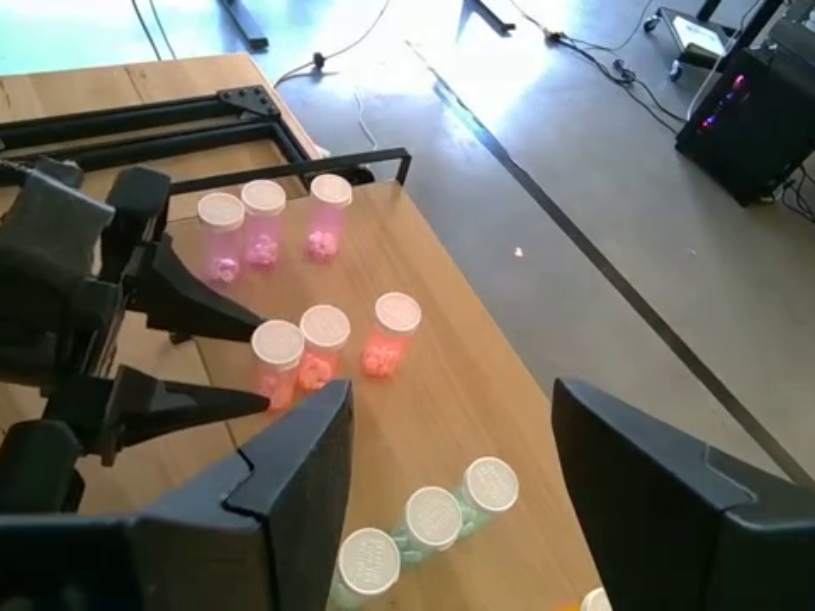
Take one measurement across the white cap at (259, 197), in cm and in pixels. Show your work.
Actual size ≈ 2.6 cm
Opposite edges: (241, 197), (286, 197)
Apparent size = 286 - 241 = 45 px
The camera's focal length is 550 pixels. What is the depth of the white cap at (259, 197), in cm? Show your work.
Depth = focal length × actual size / apparent size = 550 × 2.6 / 45 = 31.8 cm
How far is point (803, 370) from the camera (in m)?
1.94
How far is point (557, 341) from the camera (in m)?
1.71
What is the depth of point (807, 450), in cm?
174.0
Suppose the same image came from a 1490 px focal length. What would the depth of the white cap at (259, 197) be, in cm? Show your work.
Depth = focal length × actual size / apparent size = 1490 × 2.6 / 45 = 86.1 cm
